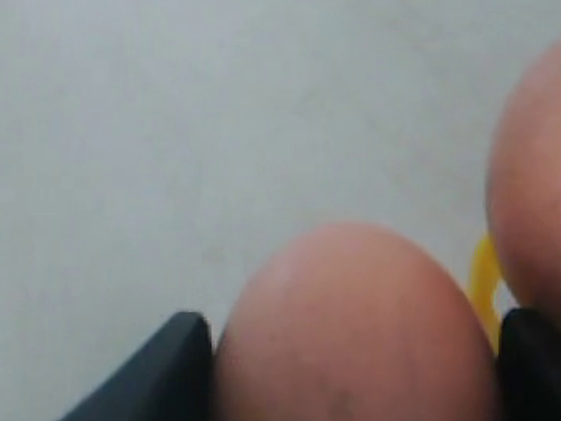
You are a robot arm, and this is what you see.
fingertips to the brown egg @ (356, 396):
1 inch
